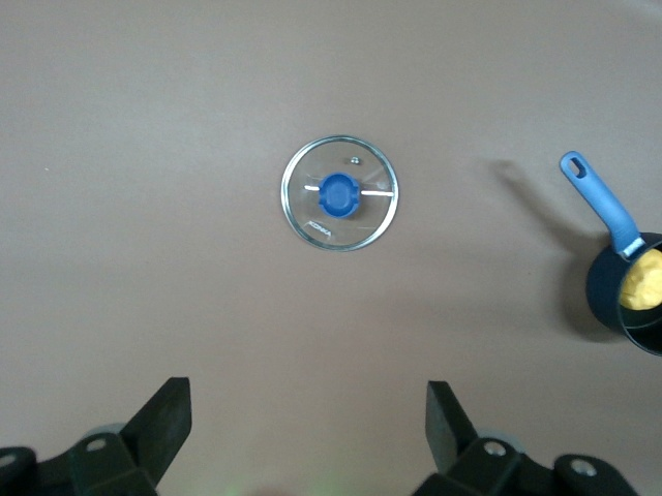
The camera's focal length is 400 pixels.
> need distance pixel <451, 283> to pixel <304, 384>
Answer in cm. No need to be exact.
29
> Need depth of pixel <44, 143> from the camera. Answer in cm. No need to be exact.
60
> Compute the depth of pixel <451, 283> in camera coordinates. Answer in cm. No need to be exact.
62
